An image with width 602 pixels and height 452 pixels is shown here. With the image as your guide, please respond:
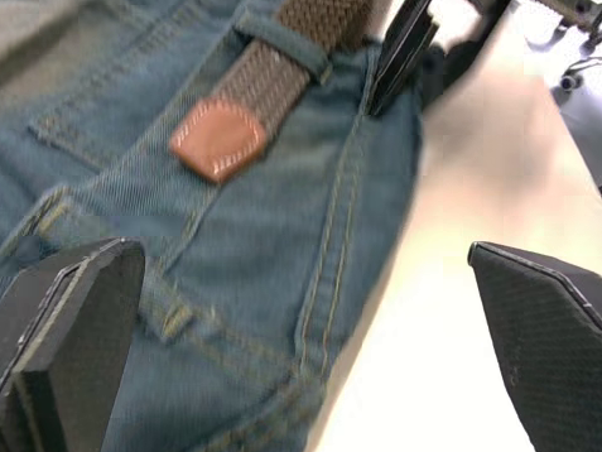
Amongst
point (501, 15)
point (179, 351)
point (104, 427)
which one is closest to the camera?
point (104, 427)

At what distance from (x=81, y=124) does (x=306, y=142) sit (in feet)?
0.345

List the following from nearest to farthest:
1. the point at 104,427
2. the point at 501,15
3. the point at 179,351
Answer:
the point at 104,427 < the point at 179,351 < the point at 501,15

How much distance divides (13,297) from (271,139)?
7.19 inches

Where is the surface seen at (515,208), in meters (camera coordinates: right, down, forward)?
(0.125, -0.010, 0.295)

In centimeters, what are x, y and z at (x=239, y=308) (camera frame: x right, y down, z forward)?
(-2.5, 3.3, 19.7)

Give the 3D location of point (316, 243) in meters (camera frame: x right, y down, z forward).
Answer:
(0.006, 0.008, 0.221)

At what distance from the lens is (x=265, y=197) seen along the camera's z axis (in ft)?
0.743

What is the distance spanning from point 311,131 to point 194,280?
103 mm

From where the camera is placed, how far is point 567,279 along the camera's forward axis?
7.7cm

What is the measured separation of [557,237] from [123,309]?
10.75 inches

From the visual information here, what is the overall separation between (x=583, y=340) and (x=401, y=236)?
0.621 ft

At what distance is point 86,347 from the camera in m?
0.069

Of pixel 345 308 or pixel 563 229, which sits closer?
pixel 345 308

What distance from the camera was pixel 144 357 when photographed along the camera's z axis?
16.9cm

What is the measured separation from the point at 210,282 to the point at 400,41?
14.9 cm

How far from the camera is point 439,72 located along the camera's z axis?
26.6 centimetres

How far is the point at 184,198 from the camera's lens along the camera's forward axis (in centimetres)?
20.9

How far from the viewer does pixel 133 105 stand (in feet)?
0.738

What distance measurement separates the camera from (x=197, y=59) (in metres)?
0.253

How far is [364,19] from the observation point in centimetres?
27.1

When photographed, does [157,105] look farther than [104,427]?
Yes

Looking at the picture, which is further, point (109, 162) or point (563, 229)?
point (563, 229)
